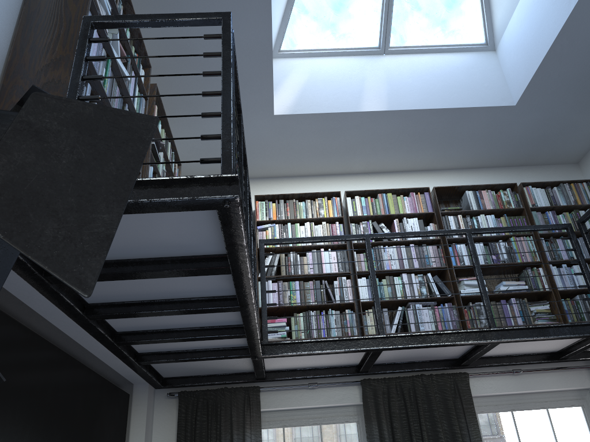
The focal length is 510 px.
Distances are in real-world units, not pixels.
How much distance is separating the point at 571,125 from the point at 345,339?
3.22 meters

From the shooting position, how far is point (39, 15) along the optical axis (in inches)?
87.2

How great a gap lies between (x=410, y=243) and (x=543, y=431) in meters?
1.96

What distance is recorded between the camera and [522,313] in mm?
4518

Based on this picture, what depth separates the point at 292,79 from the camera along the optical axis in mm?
4797

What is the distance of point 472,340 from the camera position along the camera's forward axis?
3.72 metres

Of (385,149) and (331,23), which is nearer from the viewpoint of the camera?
(331,23)

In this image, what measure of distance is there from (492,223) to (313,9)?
2.67 metres

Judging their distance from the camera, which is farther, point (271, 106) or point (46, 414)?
point (271, 106)

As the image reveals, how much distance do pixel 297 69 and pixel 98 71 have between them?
269 centimetres

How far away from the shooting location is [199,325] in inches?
123

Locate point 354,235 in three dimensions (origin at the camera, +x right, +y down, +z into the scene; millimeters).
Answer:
(476, 284, 4119)

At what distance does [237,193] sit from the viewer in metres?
1.72

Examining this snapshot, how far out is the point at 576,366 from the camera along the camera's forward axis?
4.48 m

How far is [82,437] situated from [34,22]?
231 centimetres

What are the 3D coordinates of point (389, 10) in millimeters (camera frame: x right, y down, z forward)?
(877, -1770, 4754)

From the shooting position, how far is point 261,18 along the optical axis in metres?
3.65

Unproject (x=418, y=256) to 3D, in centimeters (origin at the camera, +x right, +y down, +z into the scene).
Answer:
(116, 52, 478)

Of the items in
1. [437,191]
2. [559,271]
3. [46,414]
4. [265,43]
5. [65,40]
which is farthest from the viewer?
[437,191]

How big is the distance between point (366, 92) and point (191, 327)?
272 centimetres

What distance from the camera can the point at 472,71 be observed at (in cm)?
490

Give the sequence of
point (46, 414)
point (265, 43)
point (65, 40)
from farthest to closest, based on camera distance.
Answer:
point (265, 43), point (46, 414), point (65, 40)

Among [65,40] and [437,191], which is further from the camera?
[437,191]
